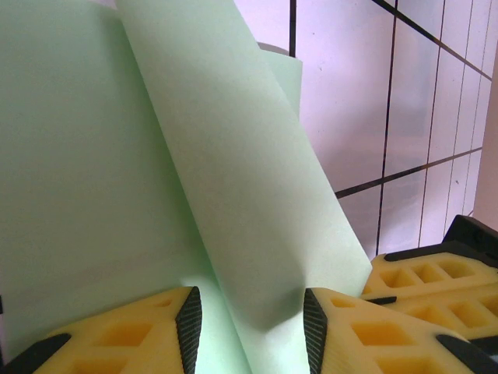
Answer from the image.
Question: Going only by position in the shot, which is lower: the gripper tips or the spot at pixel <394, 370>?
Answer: The spot at pixel <394, 370>.

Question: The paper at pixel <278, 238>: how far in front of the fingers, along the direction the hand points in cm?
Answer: 1.3 cm.

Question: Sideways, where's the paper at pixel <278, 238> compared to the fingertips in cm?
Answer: 0.9 cm right.

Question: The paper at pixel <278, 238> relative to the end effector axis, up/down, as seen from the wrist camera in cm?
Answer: 1.4 cm up.

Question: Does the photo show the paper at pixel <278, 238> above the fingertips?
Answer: Yes.

